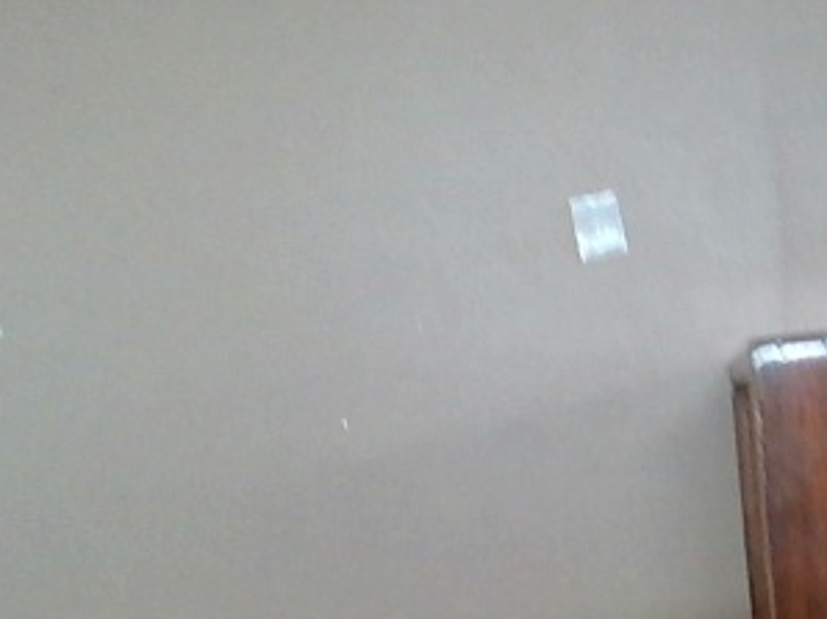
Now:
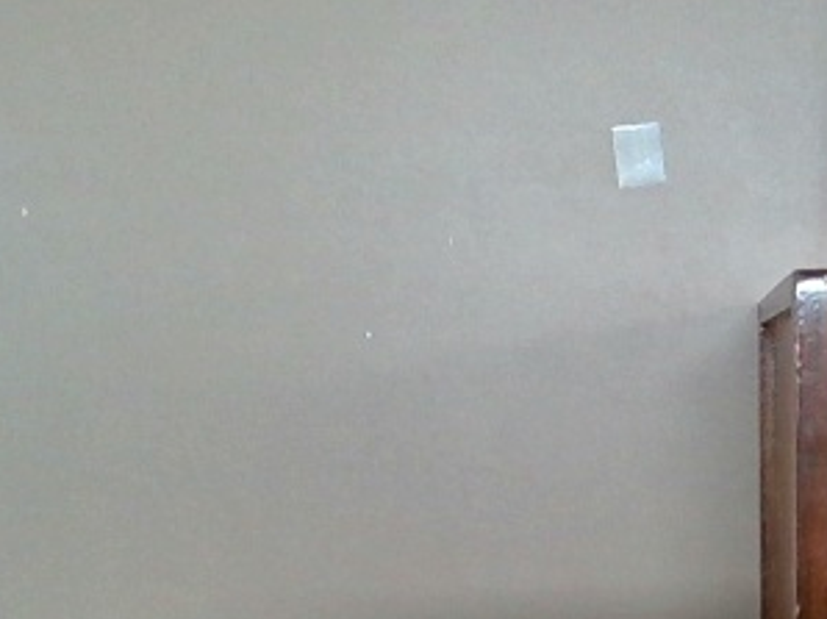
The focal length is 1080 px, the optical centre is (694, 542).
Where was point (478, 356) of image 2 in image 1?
[456, 436]
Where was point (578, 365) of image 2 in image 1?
[555, 437]
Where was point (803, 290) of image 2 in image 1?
[759, 359]
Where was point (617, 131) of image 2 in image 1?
[575, 205]
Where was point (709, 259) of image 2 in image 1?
[676, 323]
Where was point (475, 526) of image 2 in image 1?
[466, 604]
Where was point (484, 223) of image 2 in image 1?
[452, 305]
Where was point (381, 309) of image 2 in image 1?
[357, 398]
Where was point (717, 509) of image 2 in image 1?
[705, 568]
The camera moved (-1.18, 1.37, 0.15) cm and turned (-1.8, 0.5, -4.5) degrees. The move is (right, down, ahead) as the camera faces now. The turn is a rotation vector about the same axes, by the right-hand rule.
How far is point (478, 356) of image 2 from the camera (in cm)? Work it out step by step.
Match in image 1: (456, 436)
Lens distortion: small
With the camera's turn undone = (456, 436) rotated by (1.8, -0.5, 4.5) degrees = (456, 383)
Parallax in y = 383 − 356 = 27 px
Pixels from centre = 383 − 542 = -159 px
Depth = (focal length × move down − pixels from centre × move ahead) / parallax = (1080 × 1.37 − (-159) × 0.15) / 27 = (1479.6 − (-23.85)) / 27 = 1503.45 / 27 = 55.7 cm
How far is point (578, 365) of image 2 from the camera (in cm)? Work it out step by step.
Match in image 1: (555, 437)
Lens distortion: small
With the camera's turn undone = (555, 437) rotated by (1.8, -0.5, 4.5) degrees = (555, 392)
Parallax in y = 392 − 365 = 27 px
Pixels from centre = 392 − 542 = -150 px
Depth = (focal length × move down − pixels from centre × move ahead) / parallax = (1080 × 1.37 − (-150) × 0.15) / 27 = (1479.6 − (-22.5)) / 27 = 1502.1 / 27 = 55.6 cm
